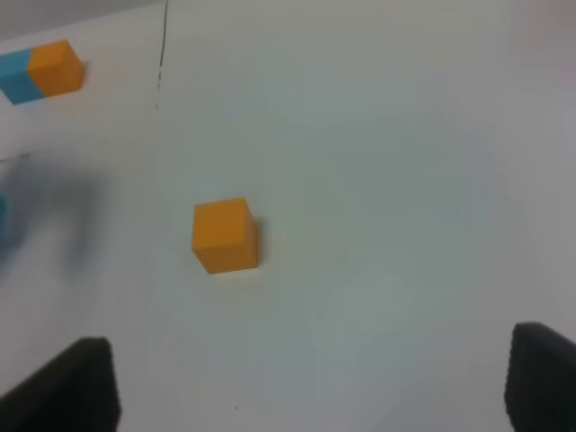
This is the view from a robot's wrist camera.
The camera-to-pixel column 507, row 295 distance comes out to 32.9 cm.
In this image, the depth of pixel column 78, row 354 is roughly 10.6 cm.
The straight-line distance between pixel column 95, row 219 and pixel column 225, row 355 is 16.0 cm.
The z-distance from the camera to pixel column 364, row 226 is 37.5 cm.
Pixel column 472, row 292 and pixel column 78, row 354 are 27.4 cm apart.
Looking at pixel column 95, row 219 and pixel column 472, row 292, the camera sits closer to pixel column 472, row 292.
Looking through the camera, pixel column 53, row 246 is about 40.8 cm away.
